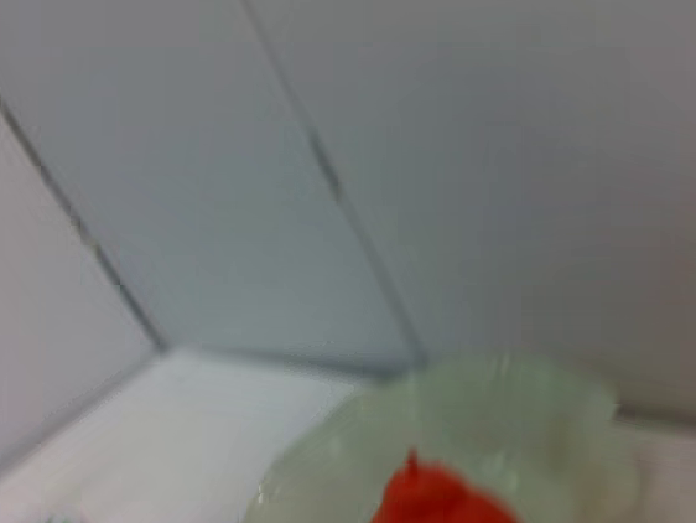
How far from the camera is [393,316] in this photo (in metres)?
0.540

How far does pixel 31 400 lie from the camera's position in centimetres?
76.9

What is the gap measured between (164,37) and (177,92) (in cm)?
4.1

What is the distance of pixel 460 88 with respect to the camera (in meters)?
0.392

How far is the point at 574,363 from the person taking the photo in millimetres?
449

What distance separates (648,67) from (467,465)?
0.239m

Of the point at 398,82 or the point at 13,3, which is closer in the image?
the point at 398,82

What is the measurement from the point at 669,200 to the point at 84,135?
19.71 inches

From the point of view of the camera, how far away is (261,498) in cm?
42.0

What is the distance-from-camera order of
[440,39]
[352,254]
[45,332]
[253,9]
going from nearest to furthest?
1. [440,39]
2. [253,9]
3. [352,254]
4. [45,332]

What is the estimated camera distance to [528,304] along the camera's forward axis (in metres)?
0.450

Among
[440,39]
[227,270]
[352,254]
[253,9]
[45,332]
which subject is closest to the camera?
[440,39]

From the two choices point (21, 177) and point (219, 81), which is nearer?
point (219, 81)

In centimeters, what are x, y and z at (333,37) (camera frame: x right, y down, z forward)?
(-0.8, -12.6, 42.6)

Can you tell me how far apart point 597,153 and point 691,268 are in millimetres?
73

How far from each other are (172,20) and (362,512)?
33.4cm

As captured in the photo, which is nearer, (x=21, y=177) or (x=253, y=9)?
(x=253, y=9)

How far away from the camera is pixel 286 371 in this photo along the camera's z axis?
0.629 metres

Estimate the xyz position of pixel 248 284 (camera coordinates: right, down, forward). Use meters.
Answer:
(-0.085, 0.020, 0.645)

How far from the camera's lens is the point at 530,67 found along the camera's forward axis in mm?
356

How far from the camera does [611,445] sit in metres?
0.375

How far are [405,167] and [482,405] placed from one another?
153 millimetres

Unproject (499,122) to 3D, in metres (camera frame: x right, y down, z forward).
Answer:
(0.079, -0.072, 0.388)
